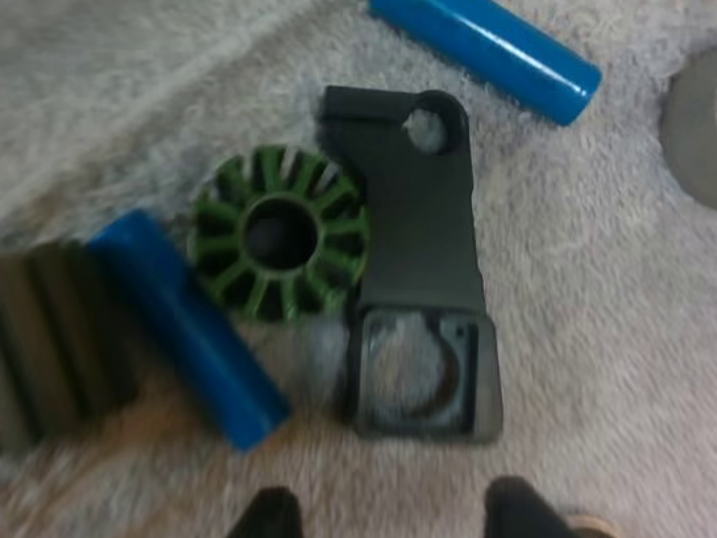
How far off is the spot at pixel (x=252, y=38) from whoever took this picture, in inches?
8.3
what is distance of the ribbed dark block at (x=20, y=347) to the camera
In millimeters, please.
167
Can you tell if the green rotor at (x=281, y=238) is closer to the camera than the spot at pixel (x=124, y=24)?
Yes.
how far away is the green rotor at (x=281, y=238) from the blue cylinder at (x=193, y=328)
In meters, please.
0.032
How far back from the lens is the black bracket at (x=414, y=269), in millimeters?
198
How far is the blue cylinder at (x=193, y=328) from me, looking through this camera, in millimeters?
188
